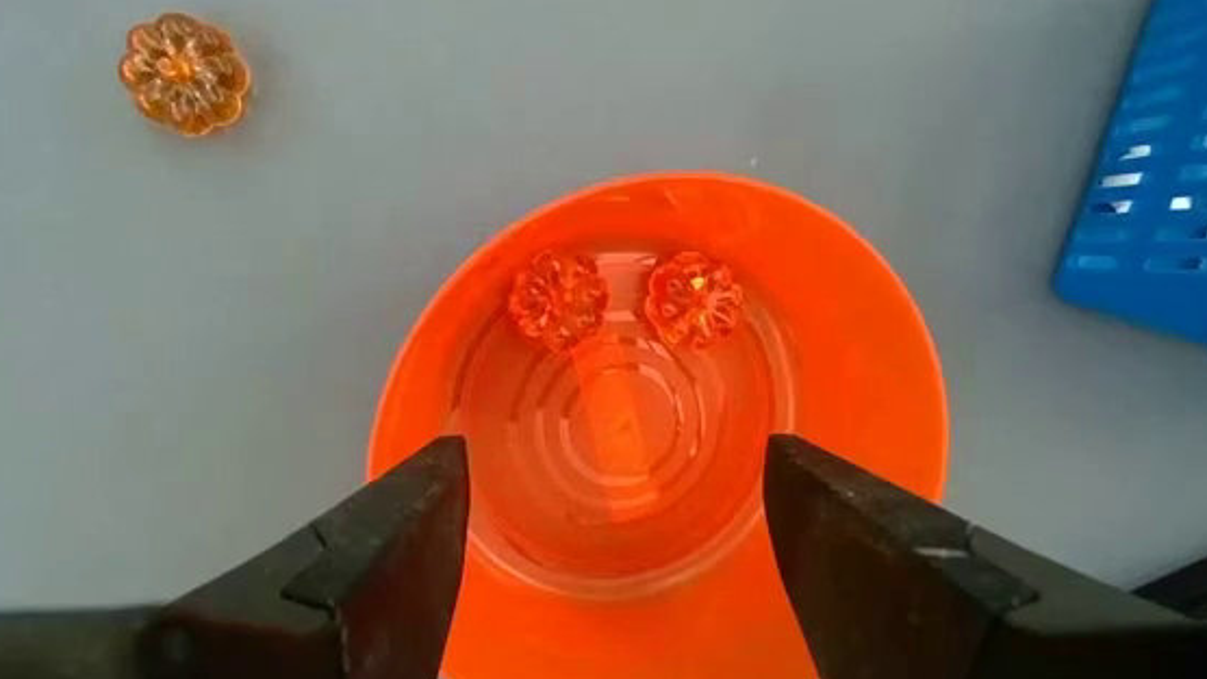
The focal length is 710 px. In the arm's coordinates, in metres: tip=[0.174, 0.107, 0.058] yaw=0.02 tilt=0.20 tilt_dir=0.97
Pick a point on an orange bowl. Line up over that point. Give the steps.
Orange bowl: at (658, 430)
Spot straight below the gripper: (563, 376)
Gap right in the picture ≈ 0.025 m
Gap up in the picture ≈ -0.015 m
Picture right, in the arm's axes = (cos(yaw), sin(yaw)) = (cos(0.02), sin(0.02)) = (1.000, 0.020)
Picture up, in the arm's axes = (-sin(yaw), cos(yaw)) = (-0.020, 1.000)
Move = gap right * picture right + gap up * picture up = 0.025 * (1.000, 0.020) + (-0.015) * (-0.020, 1.000) = (0.025, -0.014) m
Target = tip + move = (0.174, 0.107) + (0.025, -0.014) = (0.199, 0.093) m
Distance to move = sqrt(0.025^2 + (-0.014)^2) = 0.029 m
Lined up before moving (within 0.02 m)? 0.029 >= 0.02, so no
